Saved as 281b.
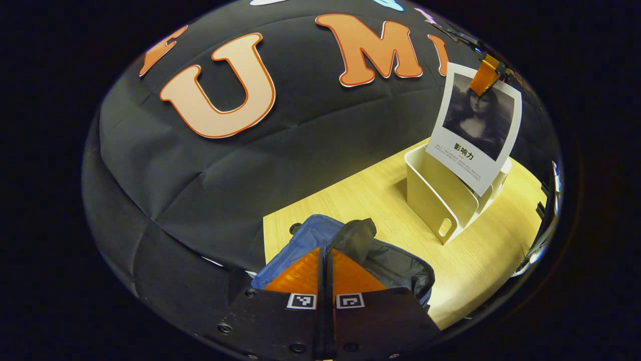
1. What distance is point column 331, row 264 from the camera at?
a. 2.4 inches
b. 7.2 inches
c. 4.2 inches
c. 4.2 inches
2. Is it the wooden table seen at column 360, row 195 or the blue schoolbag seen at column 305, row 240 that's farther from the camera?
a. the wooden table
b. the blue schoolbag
a. the wooden table
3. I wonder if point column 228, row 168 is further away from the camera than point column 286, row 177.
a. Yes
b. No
b. No
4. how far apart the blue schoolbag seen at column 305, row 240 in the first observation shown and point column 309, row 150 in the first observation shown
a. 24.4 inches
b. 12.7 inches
b. 12.7 inches
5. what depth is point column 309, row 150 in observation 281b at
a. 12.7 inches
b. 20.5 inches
b. 20.5 inches
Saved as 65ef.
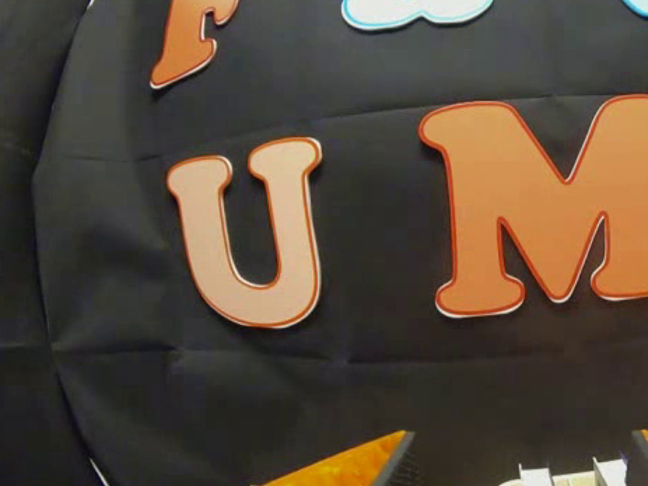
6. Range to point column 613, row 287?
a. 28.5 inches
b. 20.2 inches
b. 20.2 inches
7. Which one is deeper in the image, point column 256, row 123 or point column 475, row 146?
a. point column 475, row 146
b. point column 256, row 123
b. point column 256, row 123
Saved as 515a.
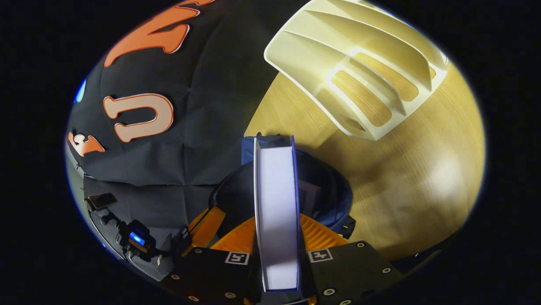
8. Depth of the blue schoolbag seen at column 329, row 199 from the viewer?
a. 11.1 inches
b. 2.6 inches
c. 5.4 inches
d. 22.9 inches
a. 11.1 inches
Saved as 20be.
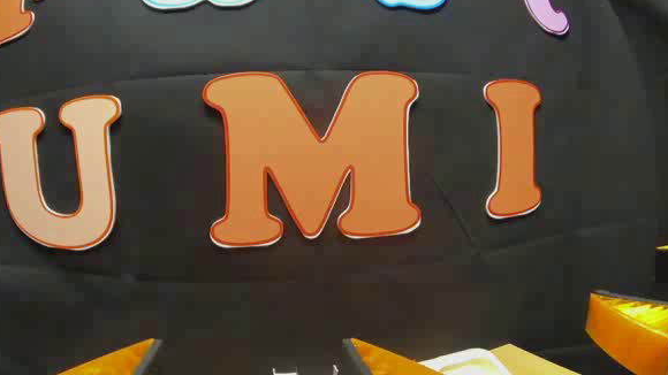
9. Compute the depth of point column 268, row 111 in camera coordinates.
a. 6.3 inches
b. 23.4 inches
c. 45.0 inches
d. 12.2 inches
b. 23.4 inches
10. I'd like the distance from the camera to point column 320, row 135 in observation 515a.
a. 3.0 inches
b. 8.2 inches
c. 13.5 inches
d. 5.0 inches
c. 13.5 inches
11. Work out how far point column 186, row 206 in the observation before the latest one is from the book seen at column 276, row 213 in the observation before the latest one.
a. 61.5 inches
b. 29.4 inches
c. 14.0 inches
b. 29.4 inches
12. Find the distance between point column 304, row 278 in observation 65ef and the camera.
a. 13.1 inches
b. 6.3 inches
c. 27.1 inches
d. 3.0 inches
c. 27.1 inches
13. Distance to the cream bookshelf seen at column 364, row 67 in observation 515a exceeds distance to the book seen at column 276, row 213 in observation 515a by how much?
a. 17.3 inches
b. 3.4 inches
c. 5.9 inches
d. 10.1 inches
b. 3.4 inches
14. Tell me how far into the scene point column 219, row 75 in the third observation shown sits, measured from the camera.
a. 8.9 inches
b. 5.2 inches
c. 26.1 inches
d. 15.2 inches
d. 15.2 inches
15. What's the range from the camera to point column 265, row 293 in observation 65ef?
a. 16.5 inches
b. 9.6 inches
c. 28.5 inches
c. 28.5 inches
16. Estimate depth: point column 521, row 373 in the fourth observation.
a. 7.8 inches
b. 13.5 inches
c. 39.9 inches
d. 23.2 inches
d. 23.2 inches
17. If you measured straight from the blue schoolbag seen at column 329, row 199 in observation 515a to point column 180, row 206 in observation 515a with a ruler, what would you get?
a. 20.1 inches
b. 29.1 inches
b. 29.1 inches
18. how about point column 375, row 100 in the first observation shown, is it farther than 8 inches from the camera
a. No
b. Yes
b. Yes
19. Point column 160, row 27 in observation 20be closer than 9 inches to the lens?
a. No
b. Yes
a. No
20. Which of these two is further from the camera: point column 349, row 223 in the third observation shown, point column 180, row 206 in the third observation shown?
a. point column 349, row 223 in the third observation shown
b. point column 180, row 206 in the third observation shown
b. point column 180, row 206 in the third observation shown
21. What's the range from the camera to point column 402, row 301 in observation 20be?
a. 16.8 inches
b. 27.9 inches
b. 27.9 inches
